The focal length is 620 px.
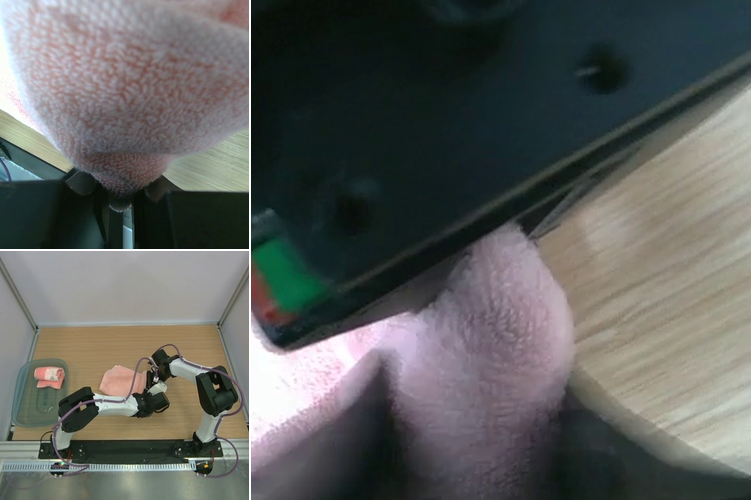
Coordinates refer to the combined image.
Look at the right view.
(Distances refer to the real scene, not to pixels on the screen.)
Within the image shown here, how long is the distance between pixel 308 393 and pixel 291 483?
10.8 centimetres

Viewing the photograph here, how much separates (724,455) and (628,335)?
1.49 inches

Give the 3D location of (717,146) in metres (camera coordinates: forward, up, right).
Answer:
(0.145, 0.023, 0.050)

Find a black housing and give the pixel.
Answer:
(422,92)

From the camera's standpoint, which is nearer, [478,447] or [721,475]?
[721,475]

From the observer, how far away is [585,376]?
157mm

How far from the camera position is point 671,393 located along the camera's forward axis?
152 mm

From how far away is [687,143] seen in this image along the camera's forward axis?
0.15 m

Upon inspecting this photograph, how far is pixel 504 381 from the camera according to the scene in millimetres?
117

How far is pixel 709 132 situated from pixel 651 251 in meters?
0.03

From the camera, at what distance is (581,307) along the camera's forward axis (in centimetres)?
15.5

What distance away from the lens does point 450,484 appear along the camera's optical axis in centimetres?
11.9

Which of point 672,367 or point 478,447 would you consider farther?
point 672,367

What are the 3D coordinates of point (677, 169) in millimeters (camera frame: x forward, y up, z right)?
(147, 19, 41)

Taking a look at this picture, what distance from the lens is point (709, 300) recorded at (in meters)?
0.15

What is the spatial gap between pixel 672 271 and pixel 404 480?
0.259 ft

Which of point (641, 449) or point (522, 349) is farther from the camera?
point (522, 349)

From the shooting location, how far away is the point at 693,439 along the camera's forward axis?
15.2cm
